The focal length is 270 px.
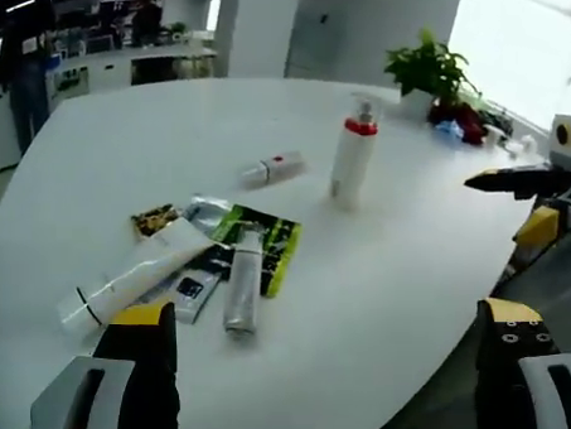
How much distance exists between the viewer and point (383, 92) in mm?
1345

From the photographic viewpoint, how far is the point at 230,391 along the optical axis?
17.6cm

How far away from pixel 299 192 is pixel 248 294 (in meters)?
0.22

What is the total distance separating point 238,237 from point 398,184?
1.093ft

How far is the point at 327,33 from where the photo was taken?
2663 mm

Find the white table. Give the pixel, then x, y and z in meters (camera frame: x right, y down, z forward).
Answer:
(417, 284), at (0.154, 0.086, 0.282)

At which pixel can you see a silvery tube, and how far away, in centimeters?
[243,282], 23.0 centimeters

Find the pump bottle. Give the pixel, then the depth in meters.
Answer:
[353,160], 0.335 meters

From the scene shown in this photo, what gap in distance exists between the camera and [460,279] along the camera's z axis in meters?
0.29

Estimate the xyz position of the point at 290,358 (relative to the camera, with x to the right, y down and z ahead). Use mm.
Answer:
(1, 124, 206)

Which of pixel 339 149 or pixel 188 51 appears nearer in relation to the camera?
pixel 339 149

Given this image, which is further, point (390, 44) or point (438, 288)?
point (390, 44)

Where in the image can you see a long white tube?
(135, 269)

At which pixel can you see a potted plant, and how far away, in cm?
(435, 71), 80.1 cm

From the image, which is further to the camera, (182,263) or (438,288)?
(438,288)

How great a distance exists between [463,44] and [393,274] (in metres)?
2.42

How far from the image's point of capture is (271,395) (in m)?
0.18

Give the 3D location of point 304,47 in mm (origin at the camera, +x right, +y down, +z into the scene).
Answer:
(195, -2177, 3004)

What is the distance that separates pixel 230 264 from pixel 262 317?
0.07 m

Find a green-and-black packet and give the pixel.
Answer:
[267,241]

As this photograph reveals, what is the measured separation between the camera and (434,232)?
364 mm

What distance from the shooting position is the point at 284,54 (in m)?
2.60

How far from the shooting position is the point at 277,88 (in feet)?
3.20
